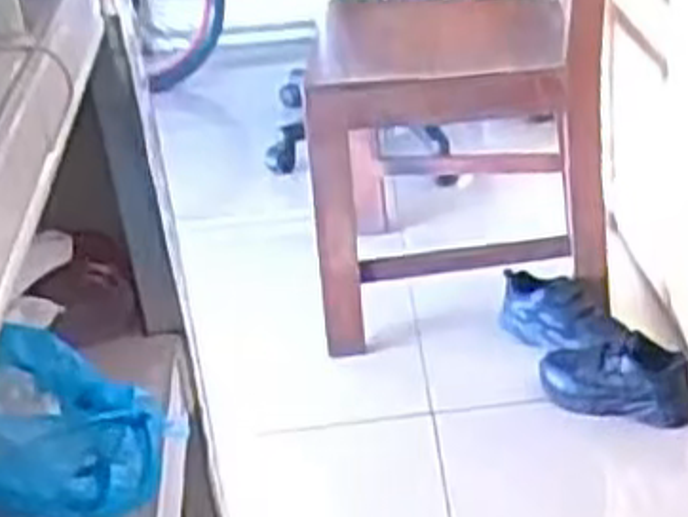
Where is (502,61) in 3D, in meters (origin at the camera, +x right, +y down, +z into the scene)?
(0.225, -0.278, 1.731)

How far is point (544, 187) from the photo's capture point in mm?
2577

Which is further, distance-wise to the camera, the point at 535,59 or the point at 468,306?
the point at 468,306

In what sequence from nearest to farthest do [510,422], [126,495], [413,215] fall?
[126,495] → [510,422] → [413,215]

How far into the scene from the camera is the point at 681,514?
5.455 feet

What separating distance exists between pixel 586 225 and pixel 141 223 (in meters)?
0.88

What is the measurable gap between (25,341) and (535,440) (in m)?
0.89

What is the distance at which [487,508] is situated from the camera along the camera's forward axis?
66.96 inches

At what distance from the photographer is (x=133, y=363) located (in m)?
1.21

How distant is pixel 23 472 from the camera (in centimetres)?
93.4

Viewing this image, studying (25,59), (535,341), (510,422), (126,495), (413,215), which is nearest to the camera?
(25,59)

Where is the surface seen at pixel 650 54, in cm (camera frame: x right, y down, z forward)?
(50.7, -33.9, 199.8)

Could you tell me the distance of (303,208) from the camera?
2.32 metres

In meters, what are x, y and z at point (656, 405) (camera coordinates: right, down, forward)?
(0.435, 0.206, 1.681)

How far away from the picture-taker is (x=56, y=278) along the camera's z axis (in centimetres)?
120.8

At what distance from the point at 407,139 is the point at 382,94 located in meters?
0.46

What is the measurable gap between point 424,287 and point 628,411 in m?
0.38

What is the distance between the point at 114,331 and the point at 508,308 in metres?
0.84

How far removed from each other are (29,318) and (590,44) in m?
1.03

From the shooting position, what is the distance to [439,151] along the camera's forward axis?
2253mm

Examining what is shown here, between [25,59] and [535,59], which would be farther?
[535,59]

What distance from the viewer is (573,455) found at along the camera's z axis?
1.69 metres

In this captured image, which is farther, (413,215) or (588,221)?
(413,215)
